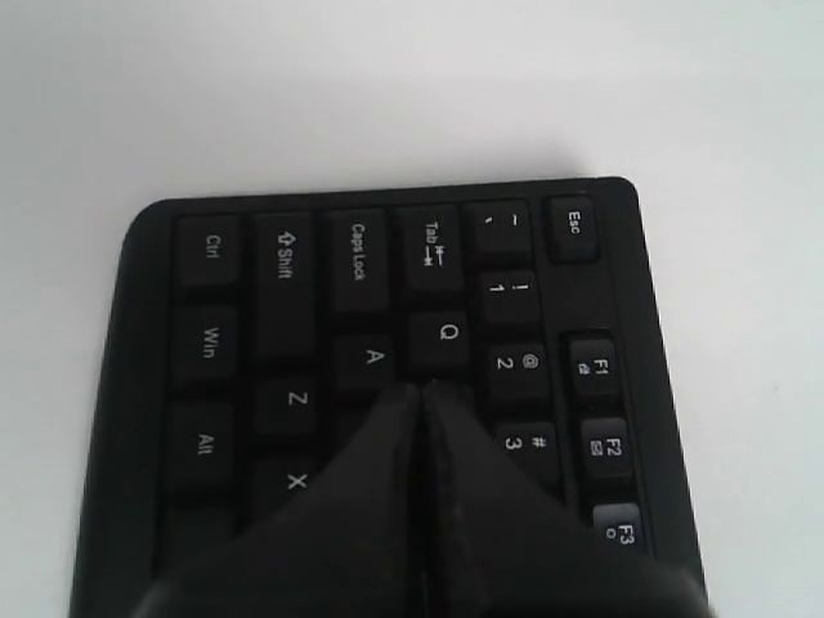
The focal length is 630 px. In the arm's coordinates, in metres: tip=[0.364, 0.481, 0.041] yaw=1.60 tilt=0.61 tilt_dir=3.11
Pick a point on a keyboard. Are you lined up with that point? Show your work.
Keyboard: at (267, 312)
Going straight down, the gripper lands at: (405, 457)
Error right in the image ~ -0.036 m
Error up in the image ~ 0.035 m
Image right, in the arm's axes = (cos(yaw), sin(yaw)) = (cos(1.60), sin(1.60)) = (-0.029, 1.000)
Image up, in the arm's axes = (-sin(yaw), cos(yaw)) = (-1.000, -0.029)
Move = error right * image right + error up * image up = -0.036 * (-0.029, 1.000) + 0.035 * (-1.000, -0.029) = (-0.034, -0.037) m
New position = tip + move = (0.364, 0.481) + (-0.034, -0.037) = (0.330, 0.444) m
Length of the move = sqrt((-0.034)**2 + (-0.037)**2) = 0.050 m
Lined up (within 0.02 m)? 0.050 >= 0.02, so no
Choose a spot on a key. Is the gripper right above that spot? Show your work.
Key: at (285, 269)
Going straight down, the gripper lands at: (405, 457)
Error right in the image ~ -0.033 m
Error up in the image ~ 0.046 m
Image right, in the arm's axes = (cos(yaw), sin(yaw)) = (cos(1.60), sin(1.60)) = (-0.029, 1.000)
Image up, in the arm's axes = (-sin(yaw), cos(yaw)) = (-1.000, -0.029)
Move = error right * image right + error up * image up = -0.033 * (-0.029, 1.000) + 0.046 * (-1.000, -0.029) = (-0.045, -0.034) m
New position = tip + move = (0.364, 0.481) + (-0.045, -0.034) = (0.319, 0.447) m
Length of the move = sqrt((-0.045)**2 + (-0.034)**2) = 0.056 m
Lined up (within 0.02 m)? 0.056 >= 0.02, so no
